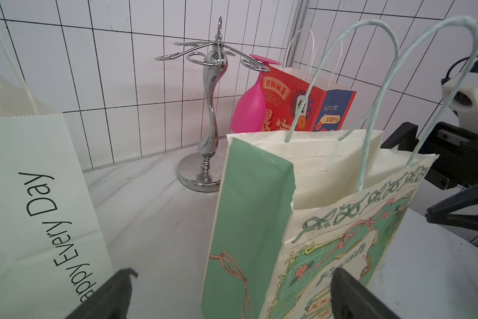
**To grab the bag at (14, 260), do I steer left or right?
Options: left | right**
left

**Still short of the bag at (14, 260) after the jaws advance 1 in straight ahead?
Options: No | Yes**
Yes

